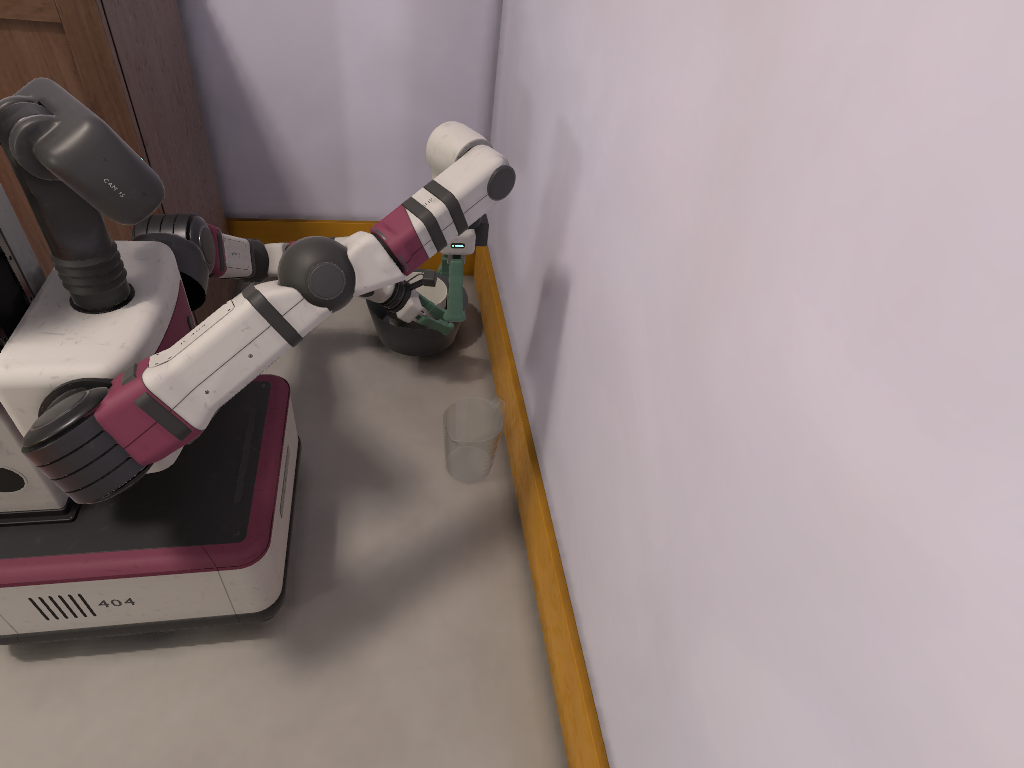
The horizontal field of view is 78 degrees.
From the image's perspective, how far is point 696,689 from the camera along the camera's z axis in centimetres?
56.1

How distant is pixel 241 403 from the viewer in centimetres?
106.4

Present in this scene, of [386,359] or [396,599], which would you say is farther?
[386,359]

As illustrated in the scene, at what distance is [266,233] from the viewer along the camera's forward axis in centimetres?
163.7

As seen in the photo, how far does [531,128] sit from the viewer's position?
44.45 inches

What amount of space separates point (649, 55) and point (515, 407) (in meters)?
0.76

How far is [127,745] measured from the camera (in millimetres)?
898

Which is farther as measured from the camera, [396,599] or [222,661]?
[396,599]

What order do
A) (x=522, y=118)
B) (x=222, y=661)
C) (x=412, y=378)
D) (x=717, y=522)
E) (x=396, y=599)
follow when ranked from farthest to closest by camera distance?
1. (x=412, y=378)
2. (x=522, y=118)
3. (x=396, y=599)
4. (x=222, y=661)
5. (x=717, y=522)

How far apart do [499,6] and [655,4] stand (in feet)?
2.95

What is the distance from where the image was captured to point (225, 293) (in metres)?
1.57

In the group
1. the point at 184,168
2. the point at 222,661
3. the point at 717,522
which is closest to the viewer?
the point at 717,522

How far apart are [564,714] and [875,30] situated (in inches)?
36.81

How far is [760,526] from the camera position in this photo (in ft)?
1.50

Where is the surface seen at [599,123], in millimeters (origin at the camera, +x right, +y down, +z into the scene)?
(108, -320, 773)

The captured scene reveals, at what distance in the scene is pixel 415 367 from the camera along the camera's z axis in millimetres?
1527

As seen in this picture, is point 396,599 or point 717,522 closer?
point 717,522

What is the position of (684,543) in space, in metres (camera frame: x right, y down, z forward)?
(0.158, 0.146, 0.577)

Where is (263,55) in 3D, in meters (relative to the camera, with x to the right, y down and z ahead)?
(-0.539, -0.712, 1.362)

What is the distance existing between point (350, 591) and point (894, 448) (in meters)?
0.97

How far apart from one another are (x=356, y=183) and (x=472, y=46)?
0.43 m

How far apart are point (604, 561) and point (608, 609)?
0.06 m

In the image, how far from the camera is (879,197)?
33.8cm
